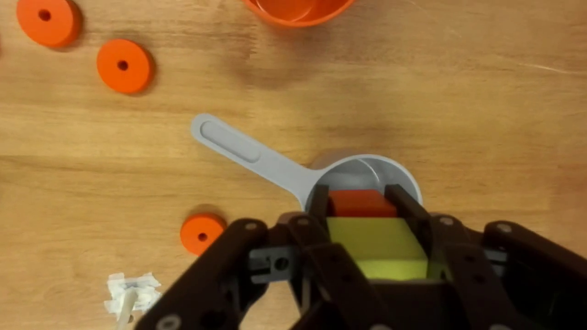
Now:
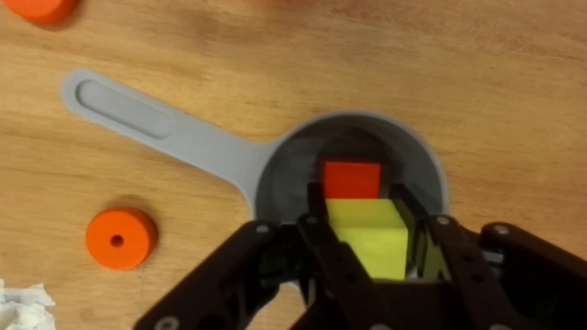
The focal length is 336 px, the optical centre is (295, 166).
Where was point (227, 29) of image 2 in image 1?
[261, 80]
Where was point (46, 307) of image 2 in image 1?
[155, 287]
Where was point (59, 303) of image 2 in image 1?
[163, 283]
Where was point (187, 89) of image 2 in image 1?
[237, 126]
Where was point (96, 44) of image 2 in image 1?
[170, 102]
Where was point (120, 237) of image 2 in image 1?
[204, 234]
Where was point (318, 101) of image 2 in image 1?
[330, 122]
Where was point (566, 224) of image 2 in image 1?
[510, 185]
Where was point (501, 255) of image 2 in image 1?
on the gripper
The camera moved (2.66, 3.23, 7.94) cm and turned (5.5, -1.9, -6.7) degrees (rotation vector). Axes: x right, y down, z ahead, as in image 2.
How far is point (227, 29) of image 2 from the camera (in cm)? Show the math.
In image 1: (261, 80)
Lens distortion: small
Without the rotation = (261, 80) rotated by (-5.5, 1.9, 6.7) degrees = (281, 111)
Shift in y = 111 - 29 = 82 px
Pixels from centre = 111 - 166 = -55 px
Depth = (focal length × move down - pixels from centre × move ahead) / shift = (336 × 3.23 - (-55) × 7.94) / 82 = (1085.28 - (-436.7)) / 82 = 1521.98 / 82 = 18.6 cm
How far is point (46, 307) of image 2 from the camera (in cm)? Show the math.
In image 1: (155, 287)
Lens distortion: small
Without the rotation = (155, 287) rotated by (-5.5, 1.9, 6.7) degrees = (148, 305)
Shift in x = 148 - 46 = 102 px
Pixels from centre = 148 - 295 = -147 px
Depth = (focal length × move right - pixels from centre × move ahead) / shift = (336 × 2.66 - (-147) × 7.94) / 102 = (893.76 - (-1167.18)) / 102 = 2060.94 / 102 = 20.2 cm
